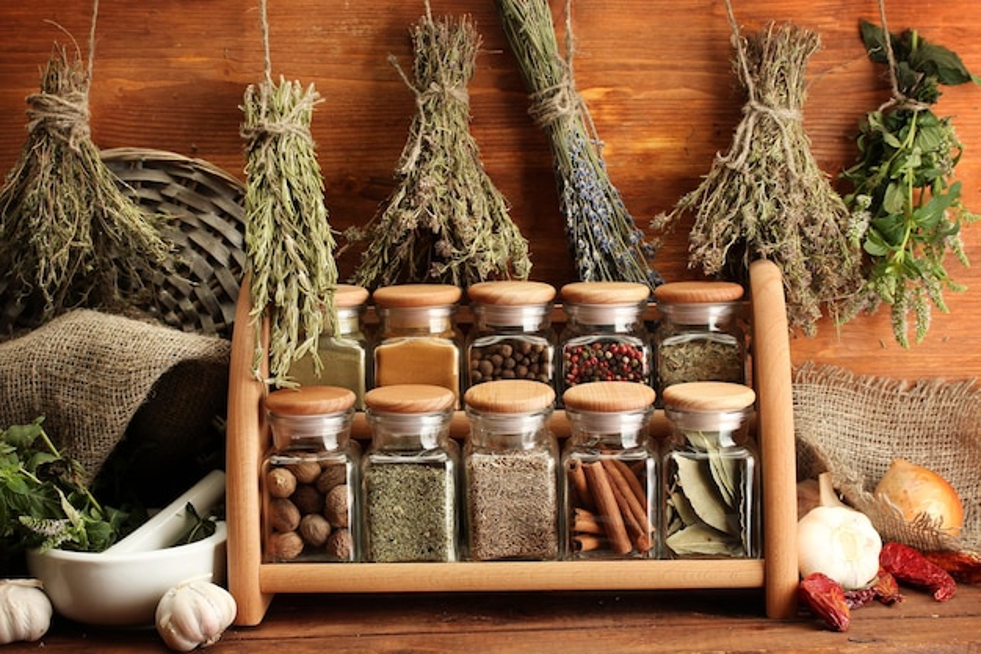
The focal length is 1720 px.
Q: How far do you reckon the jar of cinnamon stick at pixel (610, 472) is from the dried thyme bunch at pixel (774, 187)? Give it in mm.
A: A straight line from the jar of cinnamon stick at pixel (610, 472) to the dried thyme bunch at pixel (774, 187) would be 196 mm long.
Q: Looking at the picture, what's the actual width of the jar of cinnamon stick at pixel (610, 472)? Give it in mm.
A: The real width of the jar of cinnamon stick at pixel (610, 472) is roughly 50 mm.
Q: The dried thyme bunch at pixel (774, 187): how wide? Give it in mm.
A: The estimated width of the dried thyme bunch at pixel (774, 187) is 104 mm.
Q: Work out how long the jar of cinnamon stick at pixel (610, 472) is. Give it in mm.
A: The true length of the jar of cinnamon stick at pixel (610, 472), not its pixel size, is 93 mm.
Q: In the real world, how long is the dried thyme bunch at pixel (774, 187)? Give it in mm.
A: The length of the dried thyme bunch at pixel (774, 187) is about 184 mm.
